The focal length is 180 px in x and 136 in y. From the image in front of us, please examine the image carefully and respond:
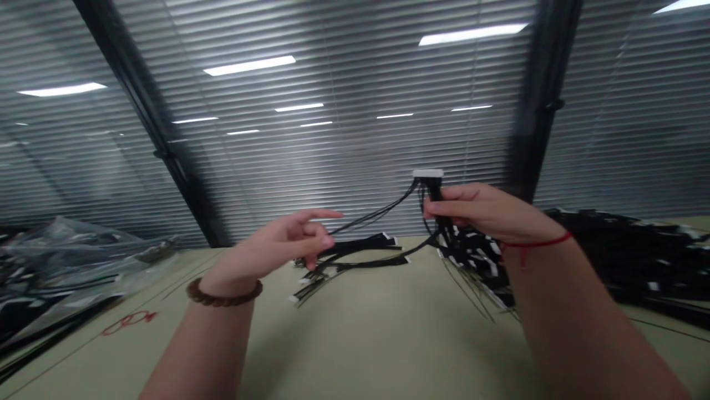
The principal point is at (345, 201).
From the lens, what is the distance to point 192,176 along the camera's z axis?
572mm

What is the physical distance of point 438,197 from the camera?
7.37 inches

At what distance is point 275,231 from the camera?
18.2 centimetres

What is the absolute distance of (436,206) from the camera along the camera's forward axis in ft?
0.598

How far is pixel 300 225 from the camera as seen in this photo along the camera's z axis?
0.209 m

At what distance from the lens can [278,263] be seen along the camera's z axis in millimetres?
172

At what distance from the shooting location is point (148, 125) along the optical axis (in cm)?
49.1

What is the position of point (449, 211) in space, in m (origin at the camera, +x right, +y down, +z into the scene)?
(0.105, 0.013, 0.178)

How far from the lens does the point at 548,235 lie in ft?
0.535

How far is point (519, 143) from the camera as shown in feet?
1.724
